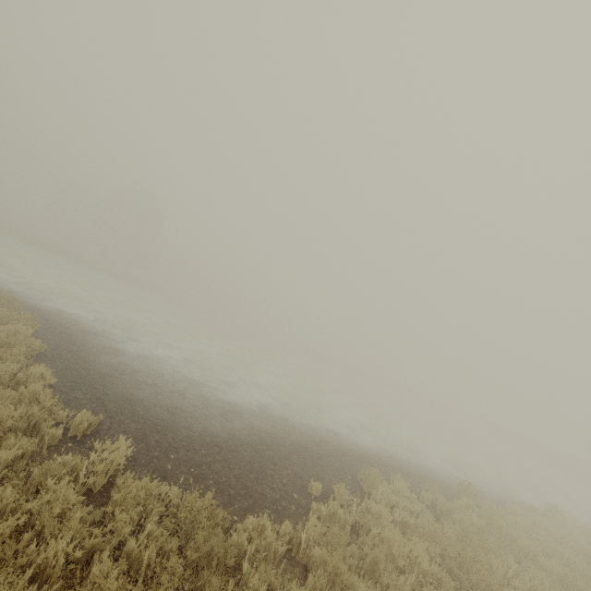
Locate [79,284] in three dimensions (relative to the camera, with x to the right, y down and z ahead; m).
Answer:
(-17.93, -0.88, 24.58)

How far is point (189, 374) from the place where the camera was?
12.3 m

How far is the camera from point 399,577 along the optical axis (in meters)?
4.77

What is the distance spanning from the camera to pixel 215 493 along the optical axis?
553 cm

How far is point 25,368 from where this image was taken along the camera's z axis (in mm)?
7098

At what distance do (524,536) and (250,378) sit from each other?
41.1 feet

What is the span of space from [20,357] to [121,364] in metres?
3.72

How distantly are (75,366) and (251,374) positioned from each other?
418 inches

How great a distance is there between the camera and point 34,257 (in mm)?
29719

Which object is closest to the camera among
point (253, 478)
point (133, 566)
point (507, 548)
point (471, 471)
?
point (133, 566)

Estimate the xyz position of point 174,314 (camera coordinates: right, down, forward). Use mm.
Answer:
(-12980, 2039, 31828)

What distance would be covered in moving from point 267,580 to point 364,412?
62.7 ft

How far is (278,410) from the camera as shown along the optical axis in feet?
41.1

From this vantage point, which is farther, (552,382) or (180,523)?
(552,382)

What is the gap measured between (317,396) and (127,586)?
1781cm

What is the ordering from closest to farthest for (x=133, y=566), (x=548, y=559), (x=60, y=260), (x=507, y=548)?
1. (x=133, y=566)
2. (x=507, y=548)
3. (x=548, y=559)
4. (x=60, y=260)

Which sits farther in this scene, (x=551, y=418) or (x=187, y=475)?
(x=551, y=418)

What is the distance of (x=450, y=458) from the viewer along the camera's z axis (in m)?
17.7

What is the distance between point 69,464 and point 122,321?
47.2 ft

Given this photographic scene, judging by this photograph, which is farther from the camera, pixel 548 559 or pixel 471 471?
pixel 471 471

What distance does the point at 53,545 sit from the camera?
3092 mm
